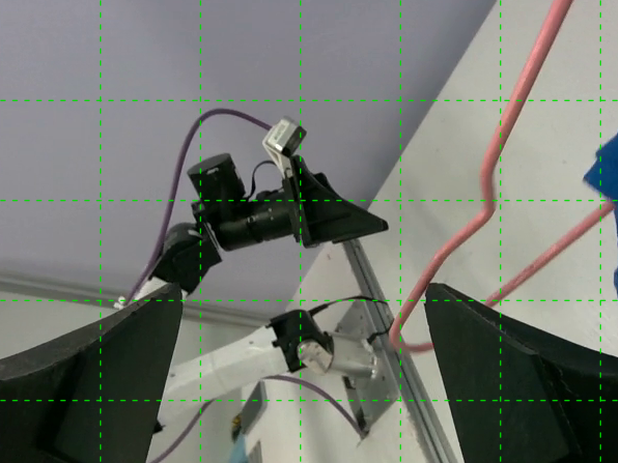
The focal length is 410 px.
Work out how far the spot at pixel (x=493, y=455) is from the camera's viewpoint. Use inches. About 3.8 inches
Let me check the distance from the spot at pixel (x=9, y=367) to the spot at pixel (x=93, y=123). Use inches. About 26.2 inches
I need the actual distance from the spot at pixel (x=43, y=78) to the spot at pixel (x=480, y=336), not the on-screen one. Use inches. About 27.5 inches
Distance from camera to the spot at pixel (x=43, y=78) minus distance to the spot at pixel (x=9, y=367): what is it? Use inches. About 20.2 inches
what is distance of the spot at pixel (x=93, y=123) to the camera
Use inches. About 25.2 inches
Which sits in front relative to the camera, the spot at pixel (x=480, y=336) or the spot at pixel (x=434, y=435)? The spot at pixel (x=480, y=336)
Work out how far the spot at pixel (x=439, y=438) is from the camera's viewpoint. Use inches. About 19.9 inches
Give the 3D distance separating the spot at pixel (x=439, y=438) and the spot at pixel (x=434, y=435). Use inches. About 0.3 inches
